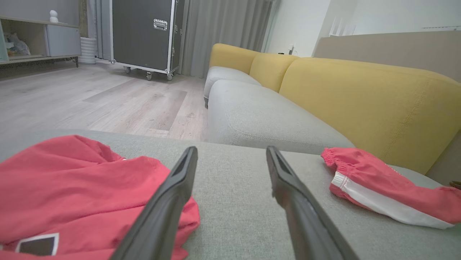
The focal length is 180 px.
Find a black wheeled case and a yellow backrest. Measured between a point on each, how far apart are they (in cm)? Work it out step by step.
Black wheeled case: pixel (144, 32), depth ≈ 205.3 cm
Yellow backrest: pixel (360, 97), depth ≈ 77.2 cm
Offset across the image ≈ 193.3 cm
Depth offset = 205.3 − 77.2 = 128.1 cm
Straight-line distance = √(offset across the image² + depth offset²) = √(193.3² + 128.1²) = 231.9 cm
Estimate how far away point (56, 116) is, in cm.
102.4
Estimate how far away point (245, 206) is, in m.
0.228
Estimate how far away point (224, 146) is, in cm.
38.2
